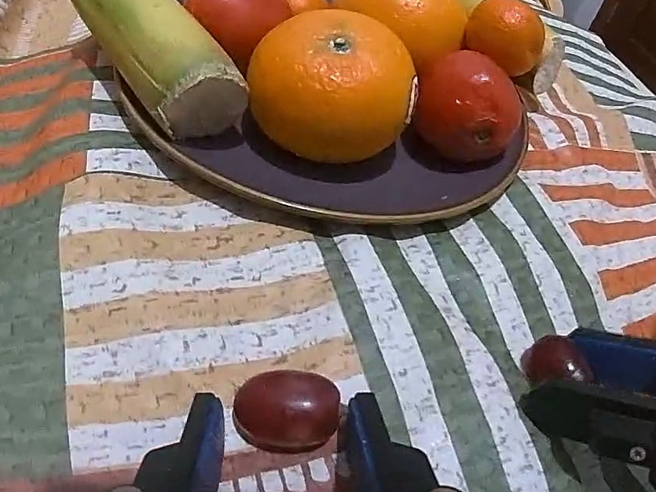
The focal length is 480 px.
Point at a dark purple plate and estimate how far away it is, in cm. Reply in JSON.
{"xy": [406, 184], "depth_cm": 18.2}
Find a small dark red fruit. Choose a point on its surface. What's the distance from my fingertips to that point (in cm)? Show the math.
Where the fingertips would meet: at (287, 411), depth ~ 13.1 cm
Small dark red fruit: at (284, 411), depth ~ 11.5 cm
Ahead = object depth - fingertip depth = 11.5 - 13.1 = -1.6 cm
Right of the fingertips ~ -0.1 cm
Down from the fingertips ~ -0.4 cm
Straight-line distance = sqrt(ahead**2 + right**2 + down**2) = sqrt((-1.6)**2 + (-0.1)**2 + (-0.4)**2) = 1.7 cm
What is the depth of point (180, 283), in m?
0.144
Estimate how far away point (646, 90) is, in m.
0.337
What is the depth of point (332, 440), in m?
0.124
